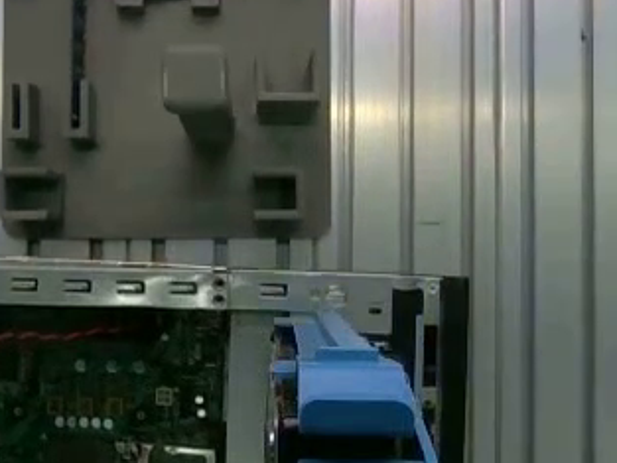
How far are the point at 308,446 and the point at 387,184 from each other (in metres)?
0.400

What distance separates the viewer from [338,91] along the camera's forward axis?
0.513 metres

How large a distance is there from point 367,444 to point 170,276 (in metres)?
0.219

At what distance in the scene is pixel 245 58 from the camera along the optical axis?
0.500 m

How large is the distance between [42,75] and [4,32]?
3.8cm

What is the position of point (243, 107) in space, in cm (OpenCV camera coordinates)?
(-4.2, -7.9, 49.9)

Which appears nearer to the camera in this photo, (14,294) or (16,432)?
(14,294)

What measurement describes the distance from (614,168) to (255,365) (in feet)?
1.002

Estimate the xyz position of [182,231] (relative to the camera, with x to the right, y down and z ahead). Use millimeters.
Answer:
(-80, 0, 493)

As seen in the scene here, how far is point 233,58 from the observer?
50.0 centimetres

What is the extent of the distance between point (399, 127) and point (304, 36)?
0.085 metres

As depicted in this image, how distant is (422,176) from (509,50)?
0.103 meters

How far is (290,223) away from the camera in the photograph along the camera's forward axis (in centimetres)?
49.2

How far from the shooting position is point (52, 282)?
0.323 meters

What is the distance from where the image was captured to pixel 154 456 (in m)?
0.473

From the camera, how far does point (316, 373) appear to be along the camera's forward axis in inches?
5.08

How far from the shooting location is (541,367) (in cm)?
51.5

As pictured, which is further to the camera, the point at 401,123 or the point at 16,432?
the point at 401,123

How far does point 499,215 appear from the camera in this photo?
1.697 ft

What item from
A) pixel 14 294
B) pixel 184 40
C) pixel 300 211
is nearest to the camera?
pixel 14 294

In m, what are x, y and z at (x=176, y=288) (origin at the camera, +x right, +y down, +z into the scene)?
(-0.056, 0.024, 0.327)

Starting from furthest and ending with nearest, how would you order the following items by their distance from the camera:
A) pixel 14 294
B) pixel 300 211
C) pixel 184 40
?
pixel 184 40 → pixel 300 211 → pixel 14 294

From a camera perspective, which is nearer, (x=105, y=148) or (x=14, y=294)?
(x=14, y=294)
